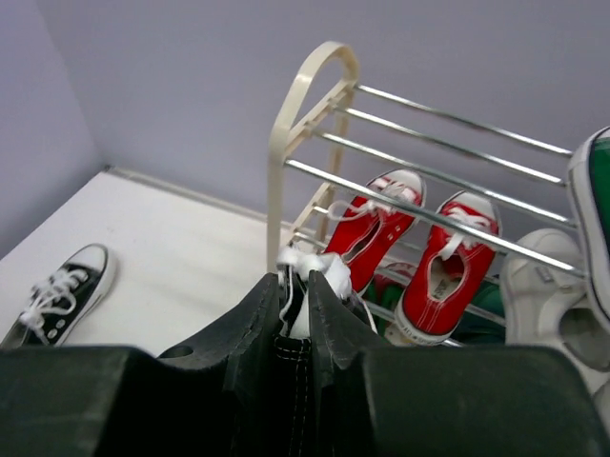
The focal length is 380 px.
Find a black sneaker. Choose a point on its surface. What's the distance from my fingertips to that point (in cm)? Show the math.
Where the fingertips would meet: at (293, 280), depth ≈ 14.9 cm
Black sneaker: at (62, 299), depth ≈ 54.1 cm
Ahead = object depth - fingertip depth = 54.1 - 14.9 = 39.2 cm
Right of the fingertips ≈ -34.9 cm
Down from the fingertips ≈ 8.0 cm
Distance = sqrt(ahead^2 + right^2 + down^2) = sqrt(39.2^2 + (-34.9)^2 + 8.0^2) = 53.1 cm
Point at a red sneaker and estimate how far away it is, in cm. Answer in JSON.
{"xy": [454, 266], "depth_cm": 41.1}
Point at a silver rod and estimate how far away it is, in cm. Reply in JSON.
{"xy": [407, 104], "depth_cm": 43.2}
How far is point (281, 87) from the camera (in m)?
0.56
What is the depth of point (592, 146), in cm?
34.7
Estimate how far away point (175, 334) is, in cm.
58.9
